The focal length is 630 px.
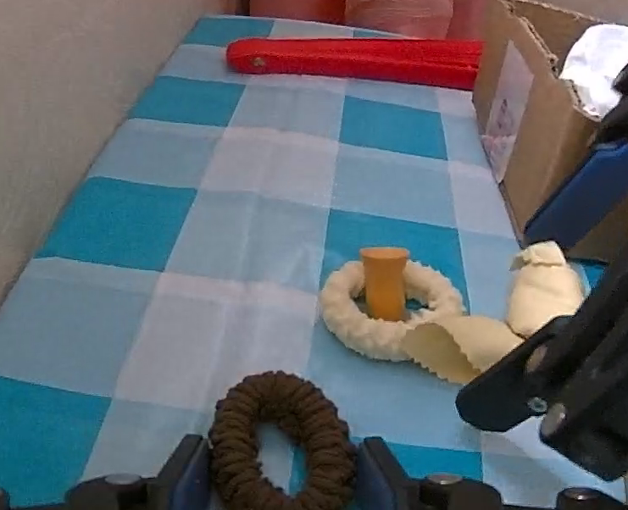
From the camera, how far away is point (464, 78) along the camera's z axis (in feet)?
1.250

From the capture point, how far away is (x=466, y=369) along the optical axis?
0.634 feet

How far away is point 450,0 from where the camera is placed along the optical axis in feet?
1.641

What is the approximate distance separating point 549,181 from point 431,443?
0.387 ft

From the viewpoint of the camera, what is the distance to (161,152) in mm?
288

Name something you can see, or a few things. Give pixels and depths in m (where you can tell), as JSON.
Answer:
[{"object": "red flat stick", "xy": [358, 58], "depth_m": 0.374}, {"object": "peg", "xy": [380, 281], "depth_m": 0.204}, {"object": "brown scrunchie", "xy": [284, 469]}]

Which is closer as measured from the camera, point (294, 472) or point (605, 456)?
point (605, 456)

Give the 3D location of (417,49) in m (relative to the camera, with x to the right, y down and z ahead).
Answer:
(0.067, -0.133, 0.392)

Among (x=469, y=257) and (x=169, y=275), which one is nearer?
(x=169, y=275)

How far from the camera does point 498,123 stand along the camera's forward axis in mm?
302

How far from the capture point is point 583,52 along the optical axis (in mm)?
246

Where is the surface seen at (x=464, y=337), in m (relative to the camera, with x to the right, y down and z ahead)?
(0.047, 0.025, 0.190)

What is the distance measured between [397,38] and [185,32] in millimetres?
151

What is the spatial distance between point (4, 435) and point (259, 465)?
7.8cm

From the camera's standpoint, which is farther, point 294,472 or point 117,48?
point 117,48

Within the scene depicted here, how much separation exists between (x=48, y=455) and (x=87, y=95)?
163mm

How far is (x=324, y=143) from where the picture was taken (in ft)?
1.014

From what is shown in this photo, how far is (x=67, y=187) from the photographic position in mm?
254
